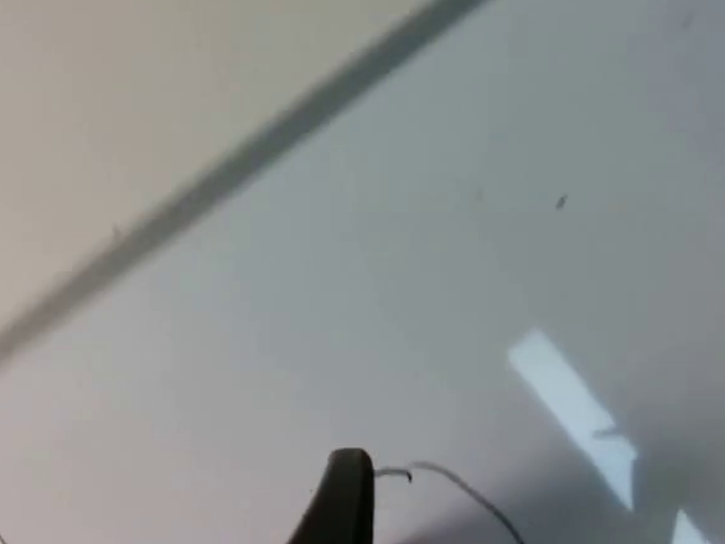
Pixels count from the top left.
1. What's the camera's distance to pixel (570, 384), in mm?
It's 348 millimeters away.
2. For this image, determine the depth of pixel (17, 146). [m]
0.367 meters.
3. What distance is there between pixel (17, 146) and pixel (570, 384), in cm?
Around 28.4 centimeters, point to point.
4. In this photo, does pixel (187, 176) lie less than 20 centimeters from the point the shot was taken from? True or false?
false
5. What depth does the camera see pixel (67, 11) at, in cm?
Roughly 37.8 centimeters from the viewpoint.
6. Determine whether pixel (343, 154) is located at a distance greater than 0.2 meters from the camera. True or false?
true
